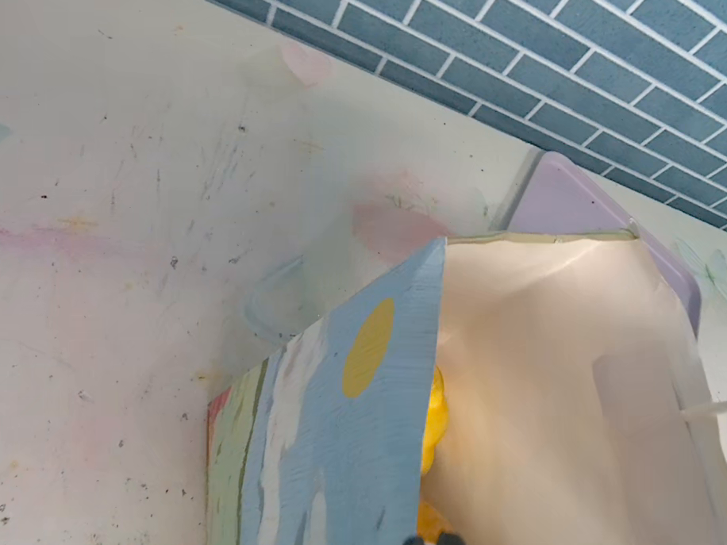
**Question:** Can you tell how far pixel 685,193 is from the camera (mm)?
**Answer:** 715mm.

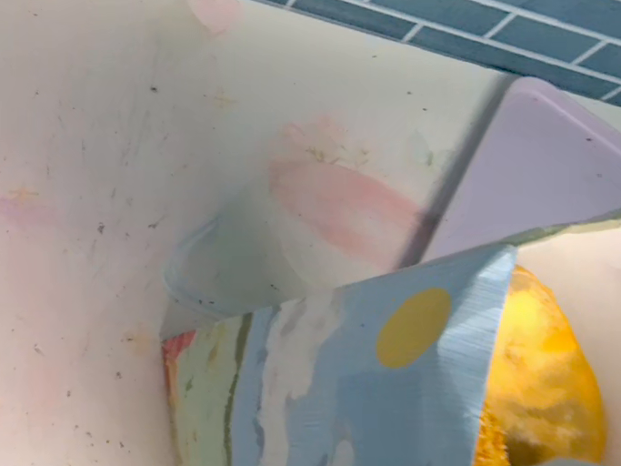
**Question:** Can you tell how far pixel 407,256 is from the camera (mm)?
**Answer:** 584mm.

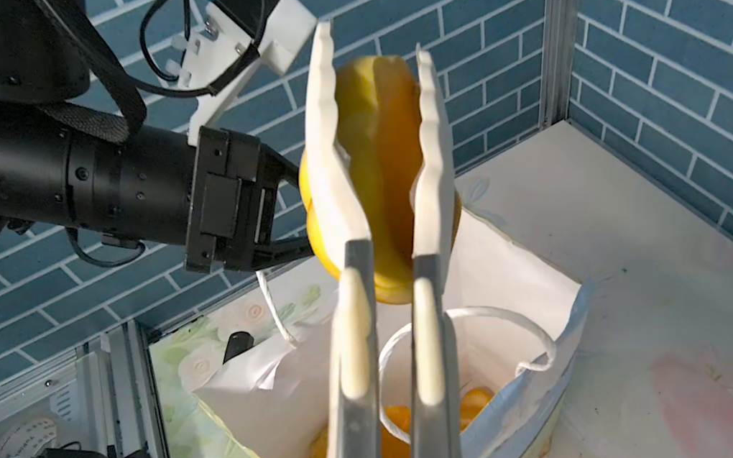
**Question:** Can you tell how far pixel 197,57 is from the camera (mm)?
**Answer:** 281mm.

